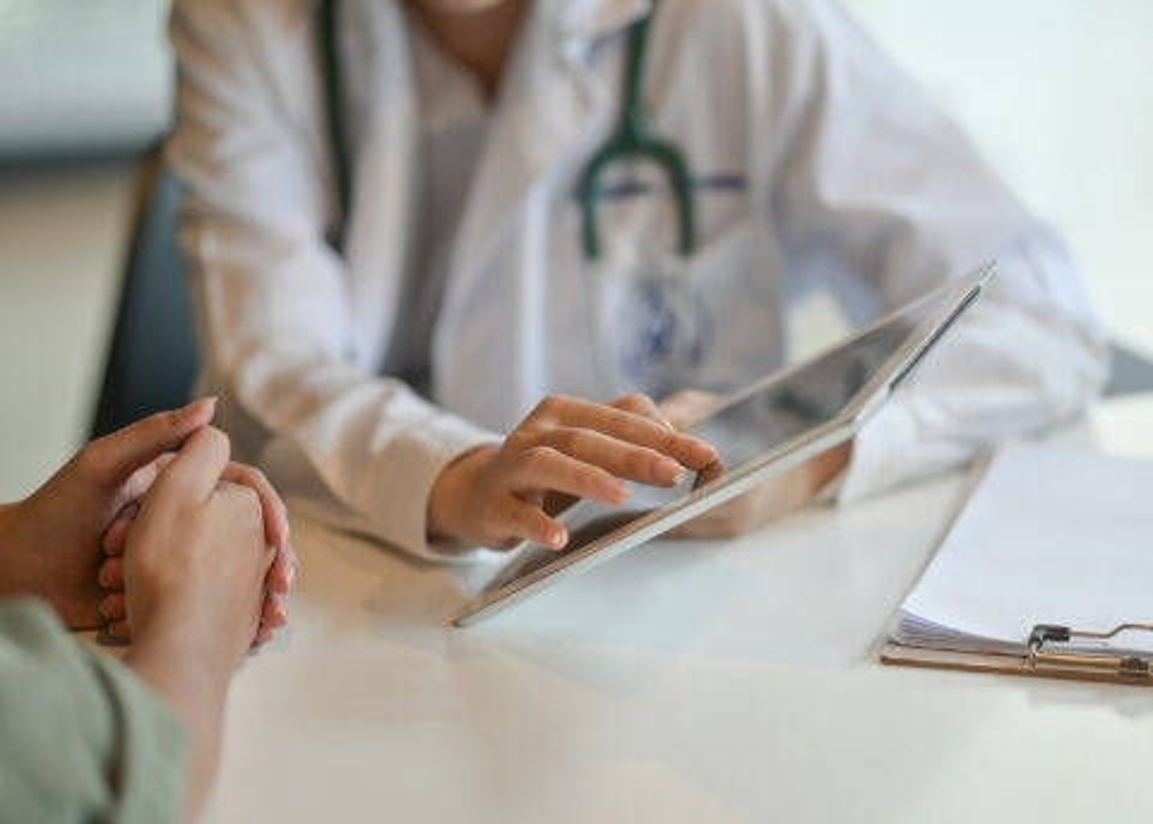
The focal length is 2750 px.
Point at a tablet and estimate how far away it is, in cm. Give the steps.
Pixel: (743, 443)
Edges: (459, 625), (993, 270)
Size in the image = √((993 - 459)² + (625 - 270)²) = 641 px
Physical size ≈ 23.0 cm
Depth = focal length · physical size / size in the image = 2750 · 23.0 / 641 = 98.7 cm
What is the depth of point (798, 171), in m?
1.340
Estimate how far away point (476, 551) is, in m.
1.084
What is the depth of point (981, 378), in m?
1.229
